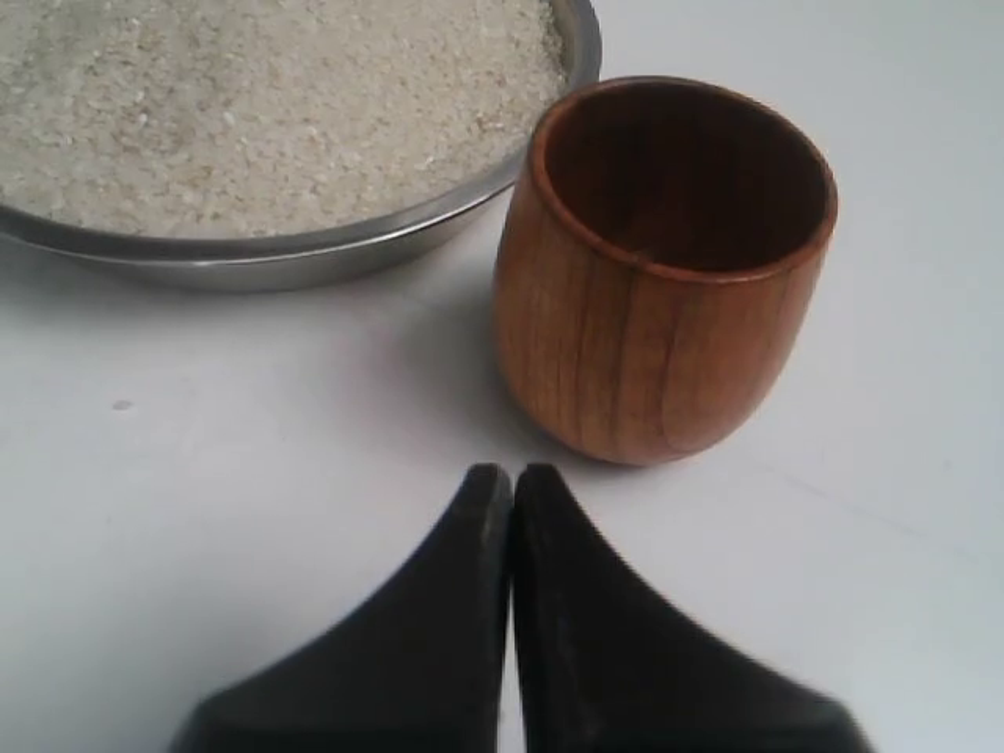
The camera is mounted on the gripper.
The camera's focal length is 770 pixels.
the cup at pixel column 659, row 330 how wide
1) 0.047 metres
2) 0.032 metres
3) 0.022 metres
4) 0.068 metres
4
